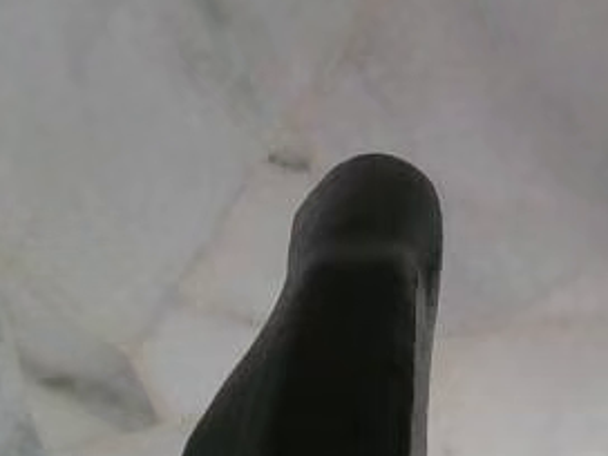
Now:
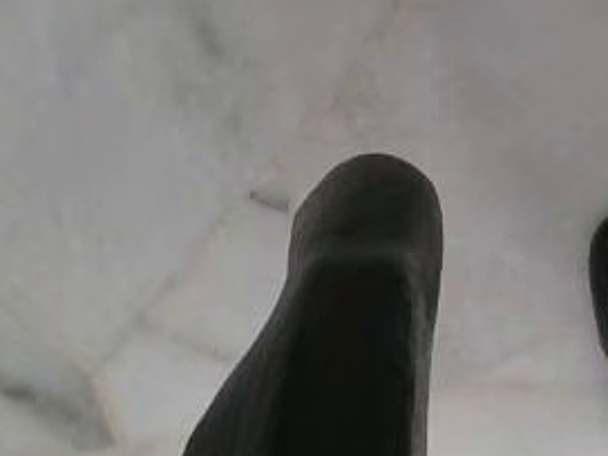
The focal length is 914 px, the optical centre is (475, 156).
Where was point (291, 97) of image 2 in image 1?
[300, 55]
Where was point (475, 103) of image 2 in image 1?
[487, 42]
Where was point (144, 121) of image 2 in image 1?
[155, 96]
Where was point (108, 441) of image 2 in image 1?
[153, 419]
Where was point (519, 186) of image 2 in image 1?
[540, 121]
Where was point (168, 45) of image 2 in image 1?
[171, 16]
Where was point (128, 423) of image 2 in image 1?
[171, 400]
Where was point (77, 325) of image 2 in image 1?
[109, 307]
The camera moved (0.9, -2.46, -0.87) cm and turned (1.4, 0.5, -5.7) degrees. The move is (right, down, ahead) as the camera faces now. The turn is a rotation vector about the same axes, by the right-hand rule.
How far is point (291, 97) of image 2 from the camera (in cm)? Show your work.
In image 1: (300, 55)
Lens distortion: small
Corrected for the turn = (300, 55) rotated by (-1.4, -0.5, 5.7) degrees = (302, 60)
Disparity in y = 60 - 97 = -37 px
Pixels from centre = 60 - 156 = -96 px
Depth = (focal length * move down - pixels from centre * move ahead) / disparity = (914 * (-2.46) - (-96) * (-0.87)) / (-37) = (-2248.44 - 83.52) / (-37) = -2331.96 / (-37) = 63.0 cm
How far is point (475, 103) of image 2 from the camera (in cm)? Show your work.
In image 1: (487, 42)
Lens distortion: small
Corrected for the turn = (487, 42) rotated by (-1.4, -0.5, 5.7) degrees = (489, 66)
Disparity in y = 66 - 103 = -37 px
Pixels from centre = 66 - 156 = -90 px
Depth = (focal length * move down - pixels from centre * move ahead) / disparity = (914 * (-2.46) - (-90) * (-0.87)) / (-37) = (-2248.44 - 78.3) / (-37) = -2326.74 / (-37) = 62.9 cm
